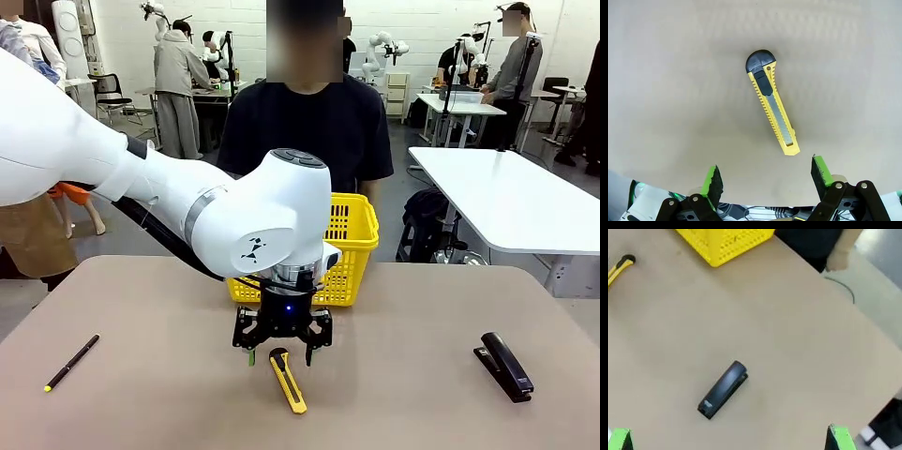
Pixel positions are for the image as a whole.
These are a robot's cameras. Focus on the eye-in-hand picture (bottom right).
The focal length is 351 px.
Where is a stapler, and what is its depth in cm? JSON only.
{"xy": [722, 388], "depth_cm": 62.9}
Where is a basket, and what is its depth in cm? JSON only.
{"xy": [745, 234], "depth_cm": 77.4}
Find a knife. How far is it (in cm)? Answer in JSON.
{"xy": [611, 276], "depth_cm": 80.1}
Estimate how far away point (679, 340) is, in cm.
73.3
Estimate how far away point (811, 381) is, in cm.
69.3
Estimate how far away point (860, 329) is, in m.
0.758
